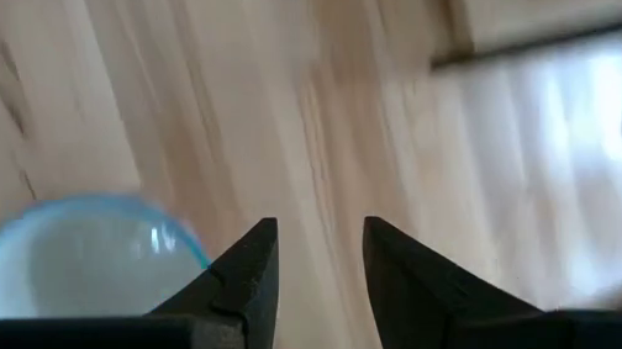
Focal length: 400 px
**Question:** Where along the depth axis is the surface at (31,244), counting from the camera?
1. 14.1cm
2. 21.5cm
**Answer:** 2

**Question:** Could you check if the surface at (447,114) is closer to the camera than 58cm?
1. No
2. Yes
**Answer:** 2

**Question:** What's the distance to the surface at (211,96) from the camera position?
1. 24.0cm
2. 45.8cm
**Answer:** 1

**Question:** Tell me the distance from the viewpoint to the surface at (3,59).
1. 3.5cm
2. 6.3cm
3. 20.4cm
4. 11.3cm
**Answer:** 3

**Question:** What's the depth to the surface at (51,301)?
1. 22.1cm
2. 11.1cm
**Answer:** 1

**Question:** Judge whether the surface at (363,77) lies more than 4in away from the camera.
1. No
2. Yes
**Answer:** 2

